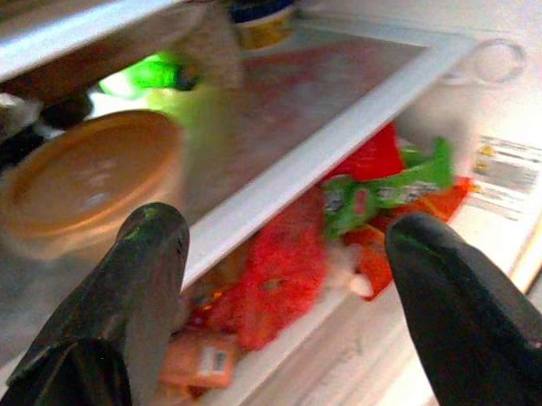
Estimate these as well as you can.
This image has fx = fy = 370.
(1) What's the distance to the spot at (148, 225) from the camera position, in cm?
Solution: I'd say 8.6cm.
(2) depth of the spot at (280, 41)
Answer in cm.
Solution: 47.5cm, roughly.
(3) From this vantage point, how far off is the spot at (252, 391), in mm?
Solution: Roughly 393mm.
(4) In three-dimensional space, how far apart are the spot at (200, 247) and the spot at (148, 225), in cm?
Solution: My estimate is 16.7cm.
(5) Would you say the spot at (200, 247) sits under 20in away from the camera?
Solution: Yes.
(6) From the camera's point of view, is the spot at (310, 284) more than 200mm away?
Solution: Yes.
